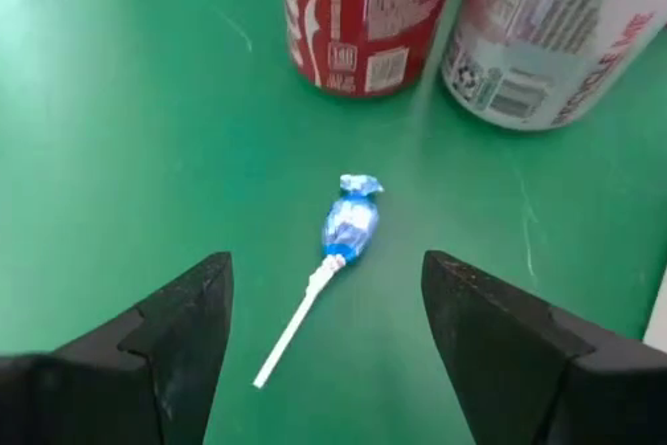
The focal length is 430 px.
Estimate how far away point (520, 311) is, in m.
0.072
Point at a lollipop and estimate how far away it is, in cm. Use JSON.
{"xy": [346, 228], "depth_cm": 15.9}
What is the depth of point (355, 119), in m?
0.195
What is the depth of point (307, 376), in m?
0.151
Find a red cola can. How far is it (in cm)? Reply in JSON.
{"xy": [368, 28], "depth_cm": 15.6}
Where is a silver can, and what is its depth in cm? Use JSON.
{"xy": [552, 41], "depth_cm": 13.7}
